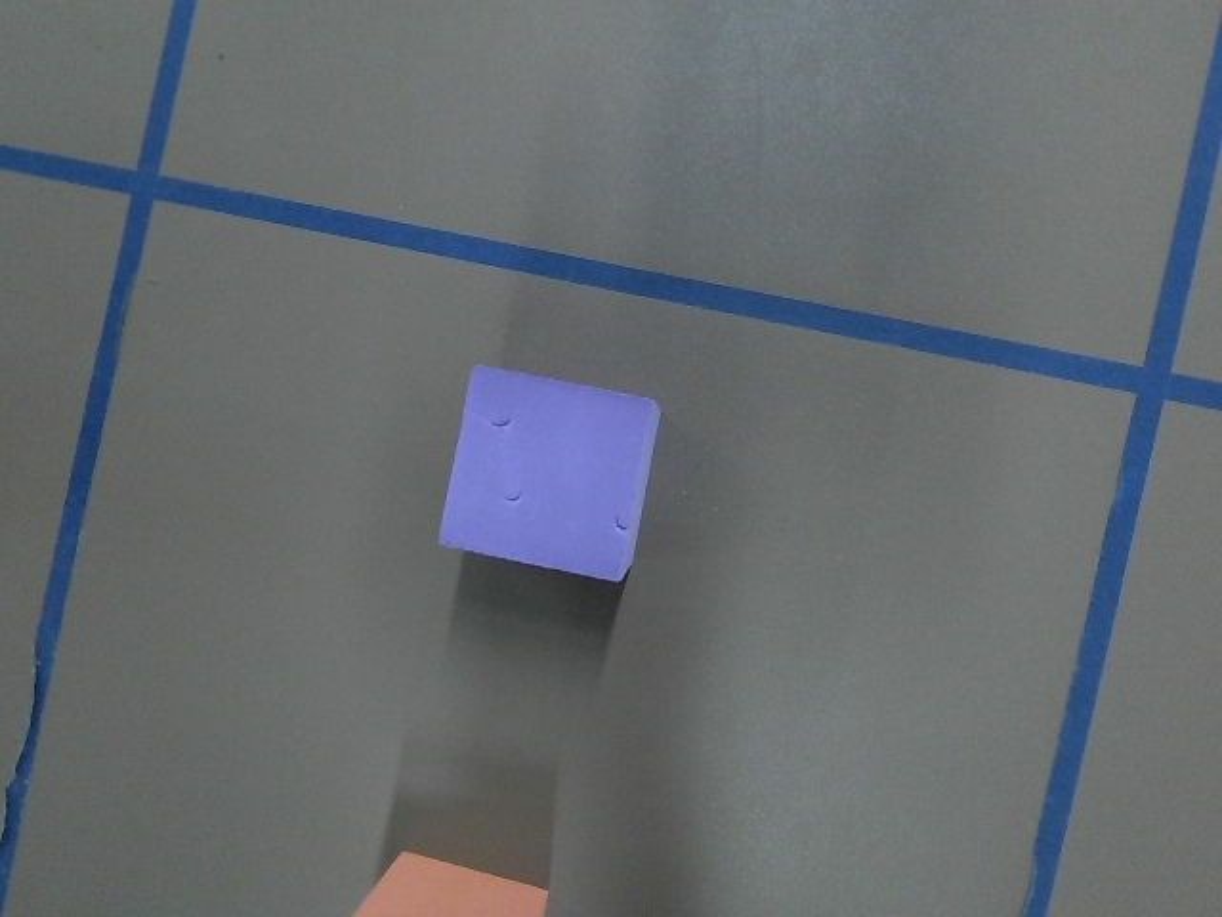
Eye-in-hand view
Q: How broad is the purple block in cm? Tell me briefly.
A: For the purple block, the width is 6.3 cm.
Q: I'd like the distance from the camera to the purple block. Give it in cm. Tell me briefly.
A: The purple block has a depth from the camera of 28.4 cm.
